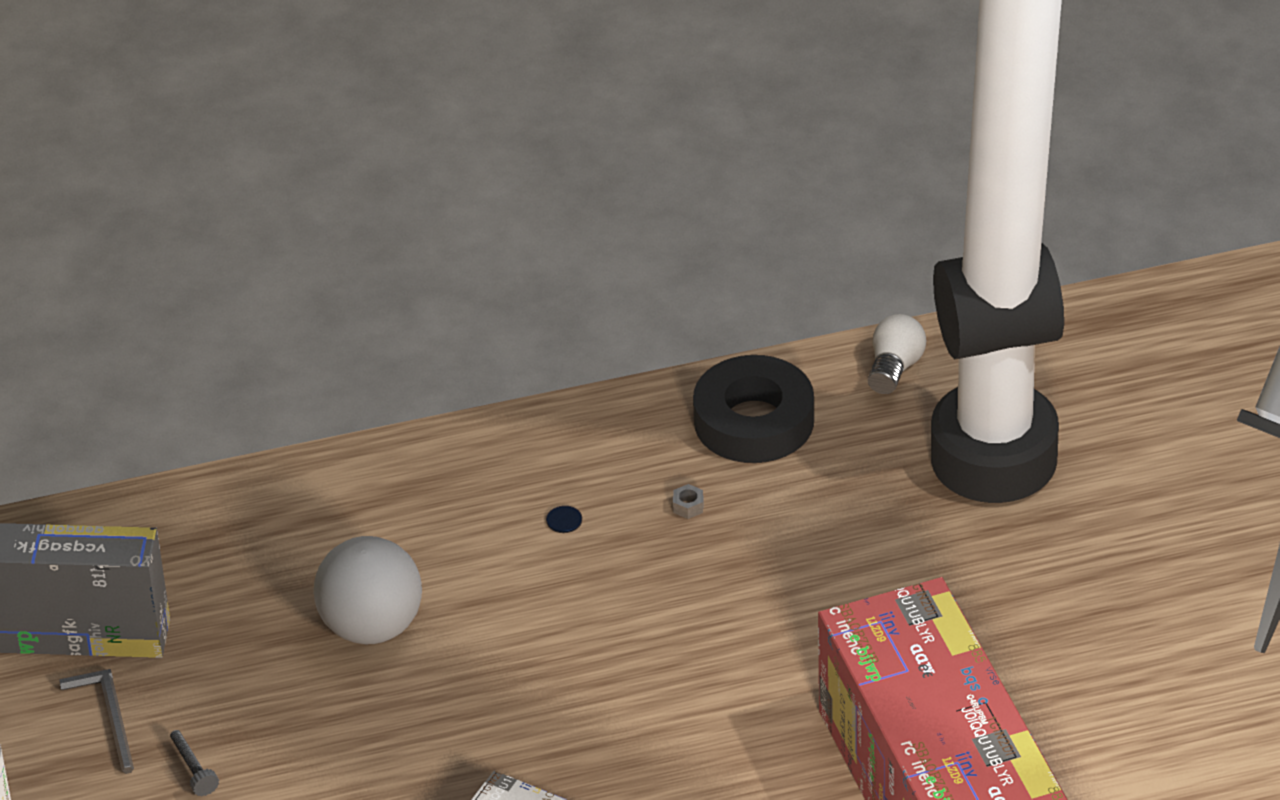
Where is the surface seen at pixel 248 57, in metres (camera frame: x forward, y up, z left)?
(3.817, 0.279, 0.319)

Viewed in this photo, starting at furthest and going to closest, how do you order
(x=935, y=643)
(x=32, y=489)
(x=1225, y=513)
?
(x=32, y=489)
(x=1225, y=513)
(x=935, y=643)

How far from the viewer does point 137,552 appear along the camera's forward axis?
7.949 ft

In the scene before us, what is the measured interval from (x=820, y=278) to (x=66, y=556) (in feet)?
4.162

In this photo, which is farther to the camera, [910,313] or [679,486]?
[910,313]

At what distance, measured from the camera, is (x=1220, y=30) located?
12.469ft

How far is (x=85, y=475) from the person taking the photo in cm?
347.1

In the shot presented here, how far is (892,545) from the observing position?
2.506 meters

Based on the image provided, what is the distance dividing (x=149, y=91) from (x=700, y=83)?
446mm

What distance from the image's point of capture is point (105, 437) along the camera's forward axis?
3500 millimetres

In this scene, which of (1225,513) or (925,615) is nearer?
(925,615)

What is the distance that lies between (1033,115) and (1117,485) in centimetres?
28.2

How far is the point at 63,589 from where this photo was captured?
7.981ft

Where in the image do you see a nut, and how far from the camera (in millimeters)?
[685,496], 2534 millimeters

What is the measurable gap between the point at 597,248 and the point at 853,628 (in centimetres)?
130.4

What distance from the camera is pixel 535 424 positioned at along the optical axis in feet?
8.474

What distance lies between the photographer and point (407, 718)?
242.8 cm

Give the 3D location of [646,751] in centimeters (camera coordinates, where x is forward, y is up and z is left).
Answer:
(240.6, -18.1, -0.3)
